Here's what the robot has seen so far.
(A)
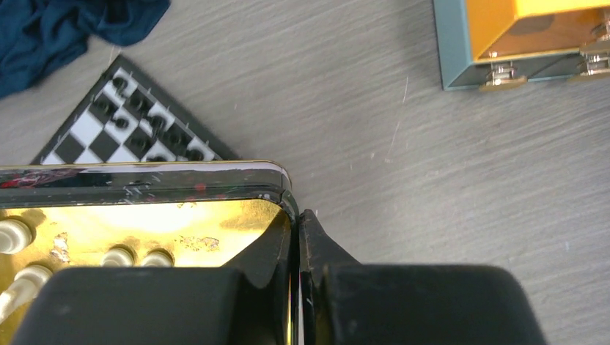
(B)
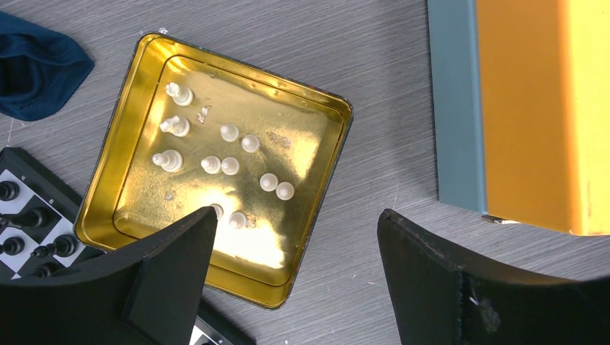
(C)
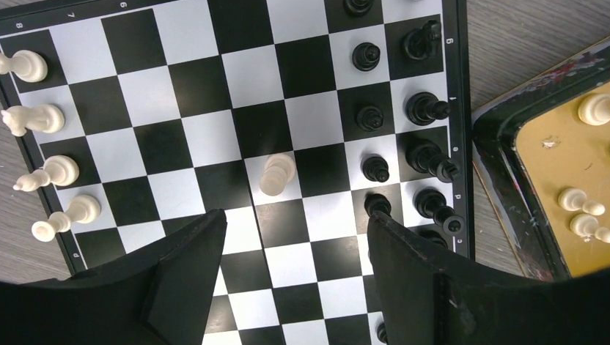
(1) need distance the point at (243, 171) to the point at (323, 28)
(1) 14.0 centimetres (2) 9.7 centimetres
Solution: 2
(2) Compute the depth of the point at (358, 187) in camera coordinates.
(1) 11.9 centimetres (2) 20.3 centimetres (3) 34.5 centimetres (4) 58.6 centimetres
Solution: 2
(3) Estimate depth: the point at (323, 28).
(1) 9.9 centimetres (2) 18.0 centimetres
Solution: 2
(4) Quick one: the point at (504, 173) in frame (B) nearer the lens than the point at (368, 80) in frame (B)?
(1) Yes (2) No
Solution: 1
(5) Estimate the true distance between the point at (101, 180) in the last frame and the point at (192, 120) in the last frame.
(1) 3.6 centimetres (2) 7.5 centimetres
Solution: 2
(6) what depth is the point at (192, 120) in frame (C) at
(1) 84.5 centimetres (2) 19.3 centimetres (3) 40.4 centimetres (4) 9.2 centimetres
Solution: 2
